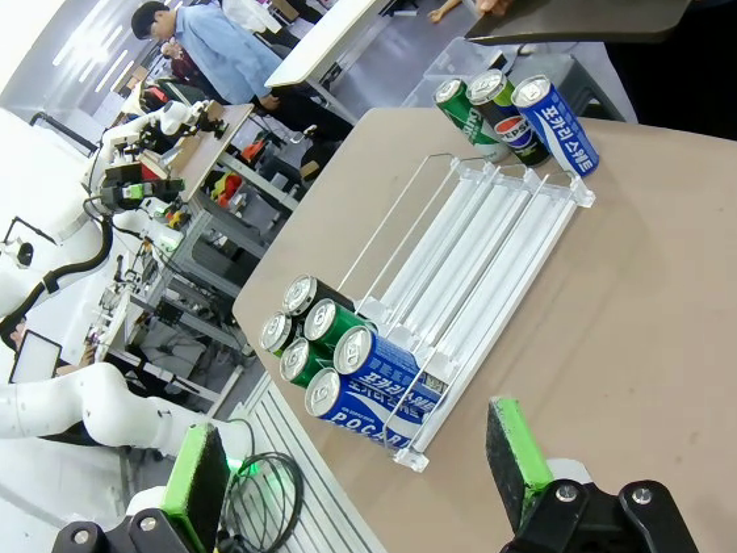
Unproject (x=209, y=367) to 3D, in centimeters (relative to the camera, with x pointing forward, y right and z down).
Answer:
(326.4, -114.9, 64.4)

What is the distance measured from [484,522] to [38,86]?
515.8 centimetres

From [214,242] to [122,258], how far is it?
68.6cm

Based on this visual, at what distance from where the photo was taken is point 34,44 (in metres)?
3.238

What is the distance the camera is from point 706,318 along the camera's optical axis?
35.8 cm

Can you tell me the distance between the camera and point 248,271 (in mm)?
2980

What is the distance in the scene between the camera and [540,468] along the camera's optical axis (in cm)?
9.6

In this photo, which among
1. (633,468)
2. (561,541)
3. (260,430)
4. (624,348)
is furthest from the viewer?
(260,430)

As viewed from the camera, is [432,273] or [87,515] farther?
[87,515]

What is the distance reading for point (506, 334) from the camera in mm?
519

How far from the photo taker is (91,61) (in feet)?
13.532

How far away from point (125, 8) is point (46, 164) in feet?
6.742

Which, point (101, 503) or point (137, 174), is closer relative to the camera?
point (137, 174)

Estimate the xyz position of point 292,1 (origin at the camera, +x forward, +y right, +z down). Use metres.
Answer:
(4.044, -0.757, -2.650)

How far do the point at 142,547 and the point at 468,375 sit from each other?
47.1 cm

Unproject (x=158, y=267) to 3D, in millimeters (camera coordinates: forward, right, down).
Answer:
(2619, -1236, -60)

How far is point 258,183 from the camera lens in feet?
8.155

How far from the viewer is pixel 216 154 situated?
2237 mm

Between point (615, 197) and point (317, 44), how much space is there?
1945 millimetres

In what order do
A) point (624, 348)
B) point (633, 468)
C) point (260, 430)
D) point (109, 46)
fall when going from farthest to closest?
point (109, 46) → point (260, 430) → point (624, 348) → point (633, 468)

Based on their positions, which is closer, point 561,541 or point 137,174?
point 561,541

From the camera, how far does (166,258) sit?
96.63 inches

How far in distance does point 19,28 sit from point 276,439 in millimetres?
4297
